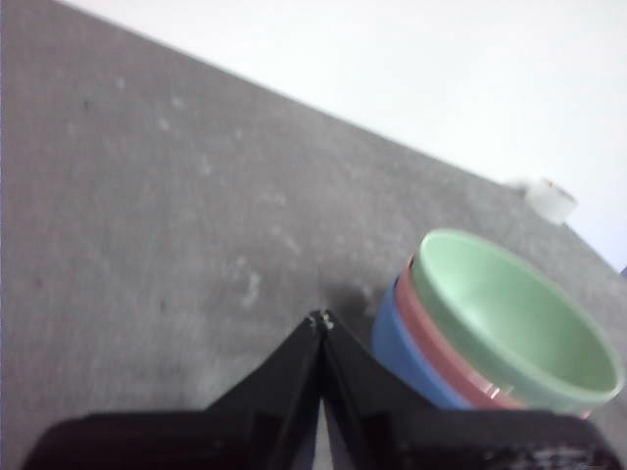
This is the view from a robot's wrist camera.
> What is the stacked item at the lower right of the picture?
A stack of colored bowls
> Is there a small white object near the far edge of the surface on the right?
Yes, there is
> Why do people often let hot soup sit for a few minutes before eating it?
They let it cool so that it doesn't burn their mouth.
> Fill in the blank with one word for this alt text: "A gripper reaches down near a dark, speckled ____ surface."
Gray
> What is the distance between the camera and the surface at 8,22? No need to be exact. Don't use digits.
fifty-two centimetres
